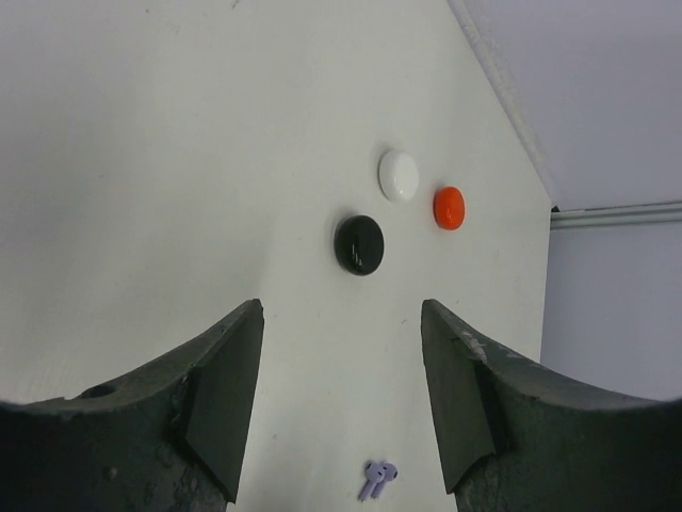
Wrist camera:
Query: By what amount is the point at (x=340, y=399) deeper than the point at (x=264, y=288)?
Result: approx. 2.2 inches
Query: Let me know the depth of the point at (x=341, y=345).
Result: approx. 13.1 inches
Query: So how far away from us is the point at (x=611, y=37) in this picture?
Result: approx. 19.8 inches
Query: Next, the distance between the point at (x=503, y=447) and the point at (x=171, y=97).
Result: approx. 9.1 inches
Query: how far is the point at (x=611, y=37) from the point at (x=311, y=418) in real life
Result: approx. 21.9 inches
Query: the depth at the point at (x=171, y=97)?
Result: approx. 8.9 inches
Query: Which of the two, the point at (x=311, y=418) or the point at (x=503, y=447), is further from the camera?
Result: the point at (x=311, y=418)
